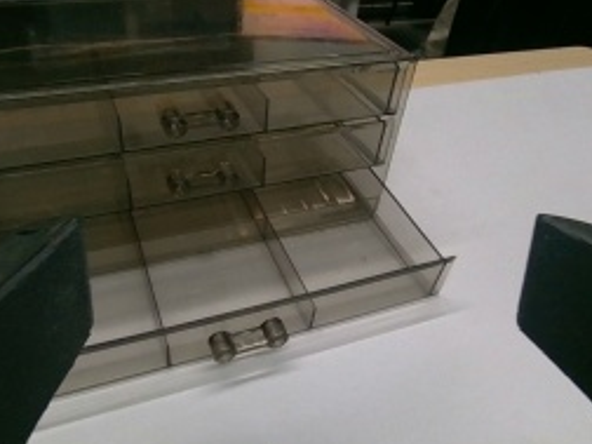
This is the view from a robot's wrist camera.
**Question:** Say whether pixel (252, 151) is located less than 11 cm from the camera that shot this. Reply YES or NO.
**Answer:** NO.

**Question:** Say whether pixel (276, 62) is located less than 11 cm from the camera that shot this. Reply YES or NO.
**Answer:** NO.

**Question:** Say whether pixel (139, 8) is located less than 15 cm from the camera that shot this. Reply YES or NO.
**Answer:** NO.

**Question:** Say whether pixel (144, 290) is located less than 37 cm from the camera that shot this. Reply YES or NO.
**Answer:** YES.

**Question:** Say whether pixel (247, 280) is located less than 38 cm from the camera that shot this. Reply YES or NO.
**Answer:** YES.

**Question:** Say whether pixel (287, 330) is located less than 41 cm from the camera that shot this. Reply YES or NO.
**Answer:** YES.

